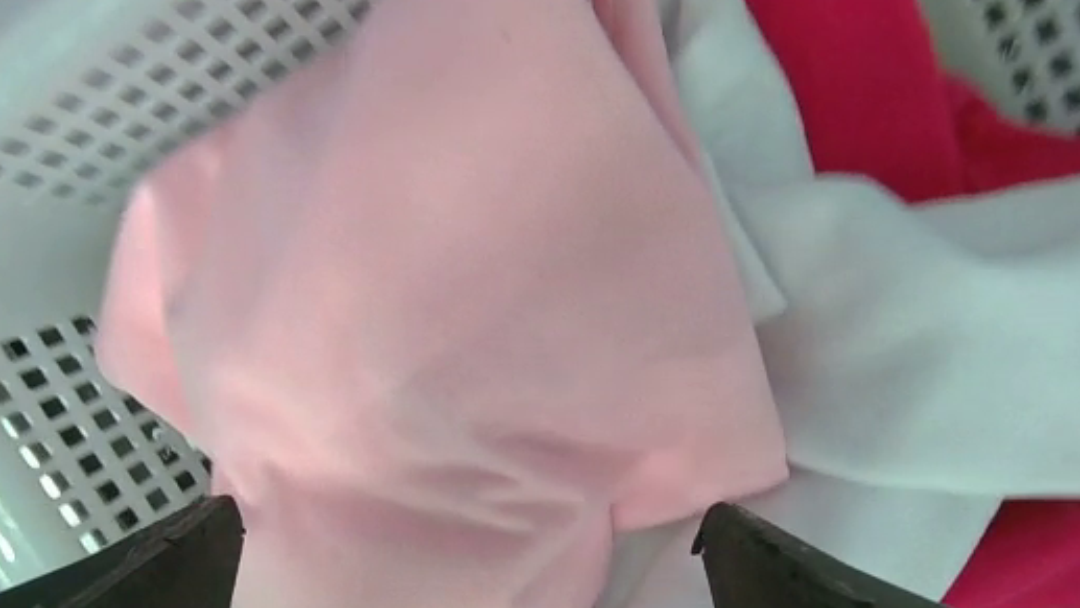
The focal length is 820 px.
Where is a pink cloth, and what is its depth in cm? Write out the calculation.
Position in the image: (433, 304)
Edge pixels: (198, 445), (719, 227)
Size in the image = sqrt((719 - 198)^2 + (445 - 227)^2) = 565 px
Actual size: about 14.3 cm
Distance = focal length * actual size / size in the image = 820 * 14.3 / 565 = 20.8 cm
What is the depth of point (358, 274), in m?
0.19
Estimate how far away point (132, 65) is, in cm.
20.6
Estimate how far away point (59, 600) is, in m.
0.09
